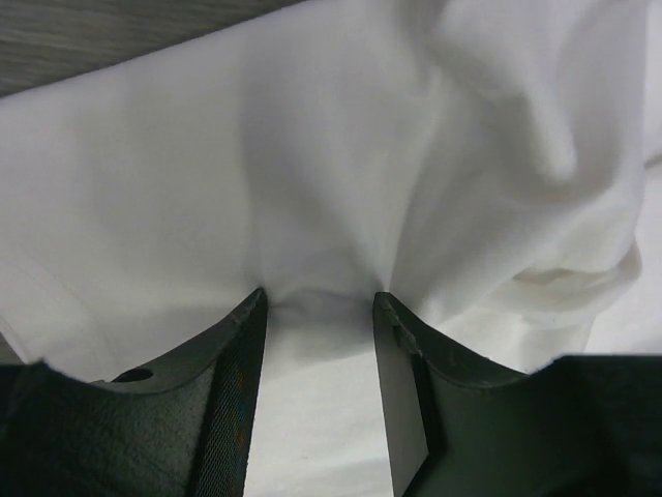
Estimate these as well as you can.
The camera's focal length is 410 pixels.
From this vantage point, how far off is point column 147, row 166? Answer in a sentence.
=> The distance from the camera to point column 147, row 166 is 12.3 cm.
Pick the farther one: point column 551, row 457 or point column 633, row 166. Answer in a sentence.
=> Measured from the camera, the farther of point column 551, row 457 and point column 633, row 166 is point column 633, row 166.
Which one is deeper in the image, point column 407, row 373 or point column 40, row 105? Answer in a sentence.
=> Between point column 407, row 373 and point column 40, row 105, the one that lies farther from the camera is point column 40, row 105.
